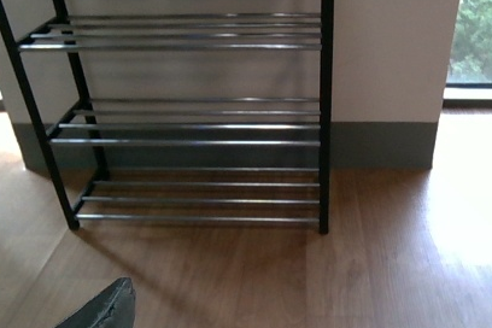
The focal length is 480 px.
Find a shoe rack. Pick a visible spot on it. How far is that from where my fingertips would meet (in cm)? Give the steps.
Where the fingertips would meet: pixel (333, 295), depth ≈ 10.0 cm
Shoe rack: pixel (277, 193), depth ≈ 104.2 cm
Ahead = object depth - fingertip depth = 104.2 - 10.0 = 94.2 cm
Right of the fingertips ≈ -4.6 cm
Down from the fingertips ≈ -1.0 cm
Total distance = √(ahead² + right² + down²) = √(94.2² + (-4.6)² + (-1.0)²) = 94.3 cm
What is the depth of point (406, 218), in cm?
96.6
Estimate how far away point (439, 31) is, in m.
0.963
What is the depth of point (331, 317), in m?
0.755
